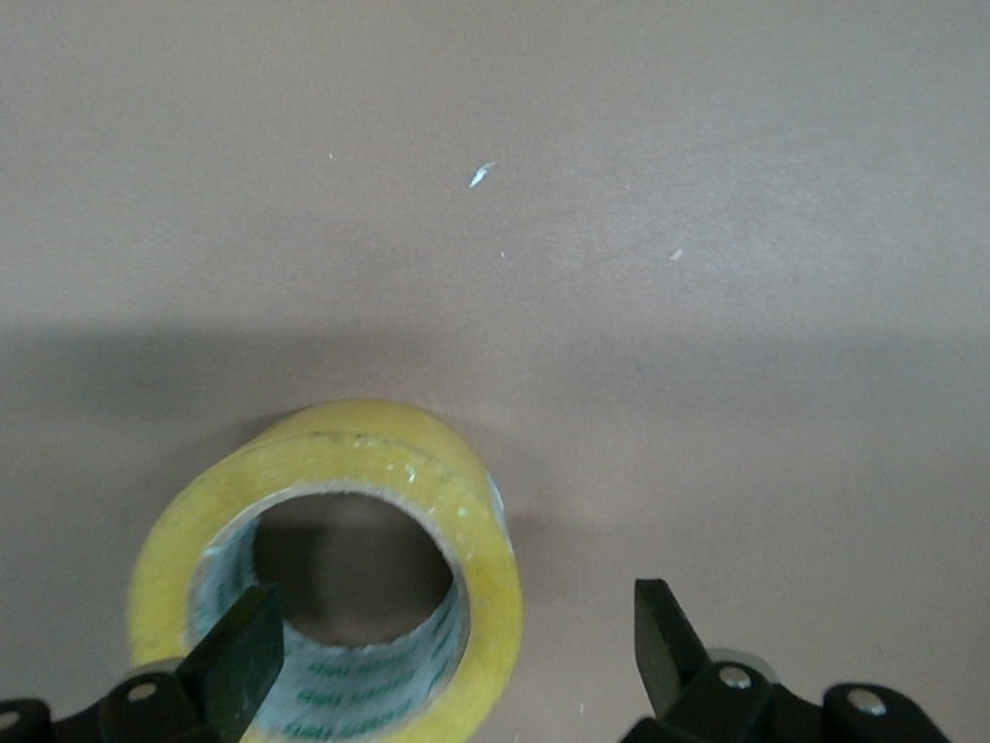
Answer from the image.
Prompt: how far should the hand go to the side and up or down to be in front of the tape
In inches, please.
Response: 0.4 to the left, then 1.4 down

Prompt: Measured only along the gripper's pointing direction, how far away from the fingertips is the tape in inches?
Response: 0.5

